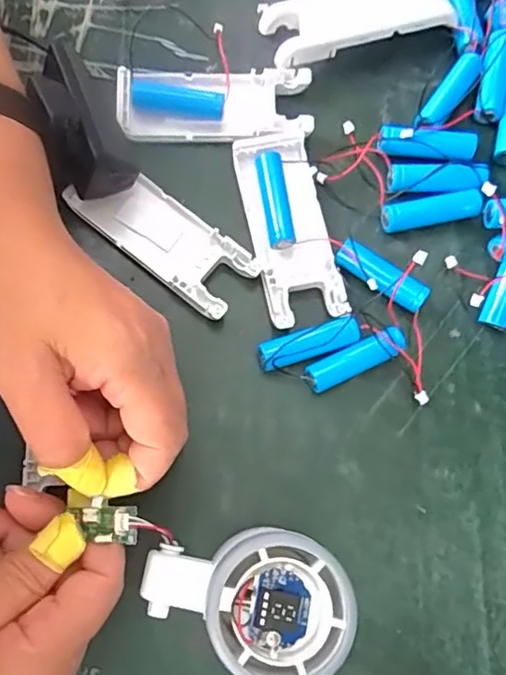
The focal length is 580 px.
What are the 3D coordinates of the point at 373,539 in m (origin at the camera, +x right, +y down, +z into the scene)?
(0.057, 0.100, 0.280)

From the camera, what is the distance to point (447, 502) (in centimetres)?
28.7

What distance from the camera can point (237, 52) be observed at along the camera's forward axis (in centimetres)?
34.6

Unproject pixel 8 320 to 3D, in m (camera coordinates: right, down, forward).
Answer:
(-0.093, -0.005, 0.211)

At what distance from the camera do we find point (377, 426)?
0.296 metres

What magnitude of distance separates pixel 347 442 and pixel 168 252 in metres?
0.136

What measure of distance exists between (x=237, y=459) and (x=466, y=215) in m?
0.177

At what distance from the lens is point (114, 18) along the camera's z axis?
34.5 cm

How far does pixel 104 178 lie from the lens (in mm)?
285

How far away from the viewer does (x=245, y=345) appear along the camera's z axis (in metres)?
0.302

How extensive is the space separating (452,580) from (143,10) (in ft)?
1.155

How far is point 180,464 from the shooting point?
28.1cm

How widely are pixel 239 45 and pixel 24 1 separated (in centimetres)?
12.9

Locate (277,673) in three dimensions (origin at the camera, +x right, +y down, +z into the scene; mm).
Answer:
(8, 130, 215)

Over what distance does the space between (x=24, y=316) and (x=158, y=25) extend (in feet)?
0.733

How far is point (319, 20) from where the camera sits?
0.336 m

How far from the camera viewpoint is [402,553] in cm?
27.9
